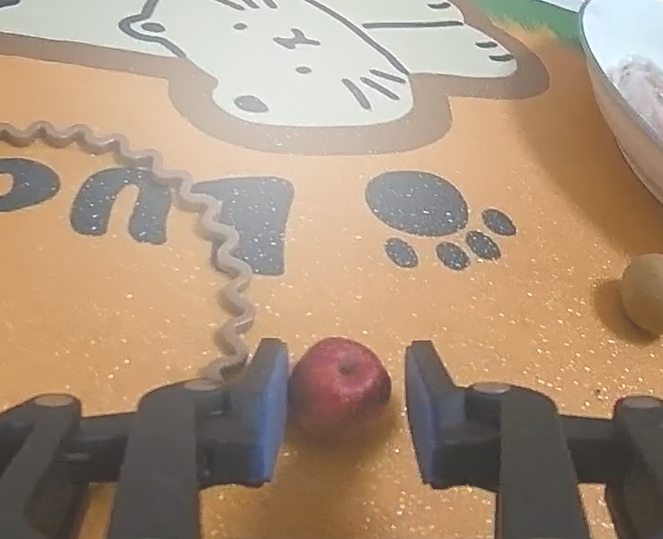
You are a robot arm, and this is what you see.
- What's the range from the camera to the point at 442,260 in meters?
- 0.213m
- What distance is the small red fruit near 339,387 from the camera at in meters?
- 0.145m
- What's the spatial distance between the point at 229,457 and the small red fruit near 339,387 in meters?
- 0.047m
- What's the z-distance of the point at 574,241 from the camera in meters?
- 0.235m
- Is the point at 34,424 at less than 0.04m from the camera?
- no
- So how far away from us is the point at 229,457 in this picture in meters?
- 0.102m
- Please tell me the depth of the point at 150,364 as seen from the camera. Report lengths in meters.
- 0.165m
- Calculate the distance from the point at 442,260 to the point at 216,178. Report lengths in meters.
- 0.076m
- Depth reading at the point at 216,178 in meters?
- 0.213m
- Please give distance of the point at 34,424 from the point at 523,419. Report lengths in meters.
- 0.071m
